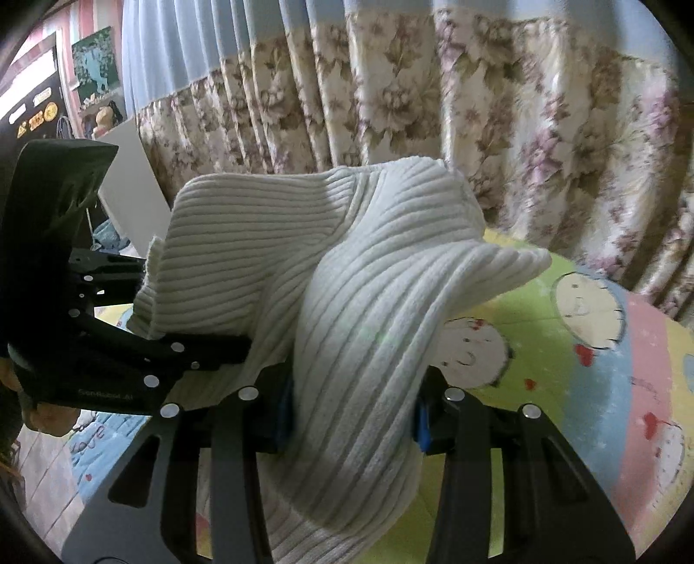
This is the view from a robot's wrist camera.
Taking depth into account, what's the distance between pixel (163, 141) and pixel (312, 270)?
176.0 centimetres
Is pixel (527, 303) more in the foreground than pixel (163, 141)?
yes
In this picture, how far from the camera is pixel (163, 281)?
10.2 centimetres
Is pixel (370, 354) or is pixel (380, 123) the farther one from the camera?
pixel (380, 123)
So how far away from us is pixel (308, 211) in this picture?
13.1 centimetres
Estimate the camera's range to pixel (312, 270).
11.6 centimetres
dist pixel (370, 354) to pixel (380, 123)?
62.7 centimetres
